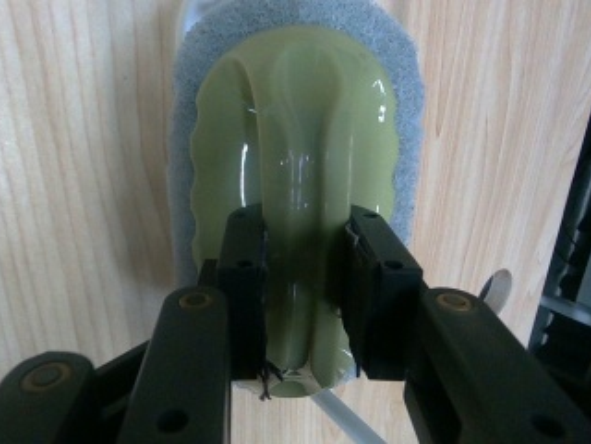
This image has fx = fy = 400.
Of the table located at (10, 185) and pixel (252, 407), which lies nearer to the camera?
table located at (10, 185)

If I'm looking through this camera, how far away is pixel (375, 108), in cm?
10.6

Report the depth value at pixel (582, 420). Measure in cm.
5.0

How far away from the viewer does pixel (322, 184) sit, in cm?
9.3

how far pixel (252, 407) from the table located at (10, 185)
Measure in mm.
175

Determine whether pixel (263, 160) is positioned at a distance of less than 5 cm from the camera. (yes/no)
no

